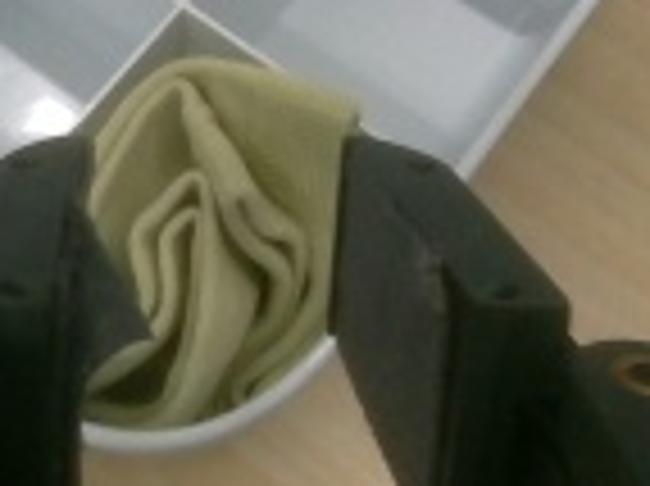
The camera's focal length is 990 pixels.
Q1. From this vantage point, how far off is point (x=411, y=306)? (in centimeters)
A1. Approximately 8.3 cm.

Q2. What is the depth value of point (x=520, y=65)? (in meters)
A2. Approximately 0.253 m.

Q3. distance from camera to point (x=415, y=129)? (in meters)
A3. Approximately 0.246 m.

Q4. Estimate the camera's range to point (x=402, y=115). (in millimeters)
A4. Approximately 247 mm.

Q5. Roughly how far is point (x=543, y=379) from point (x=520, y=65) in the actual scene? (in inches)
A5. Approximately 7.4 in.

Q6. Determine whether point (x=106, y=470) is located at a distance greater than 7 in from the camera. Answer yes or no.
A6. Yes.

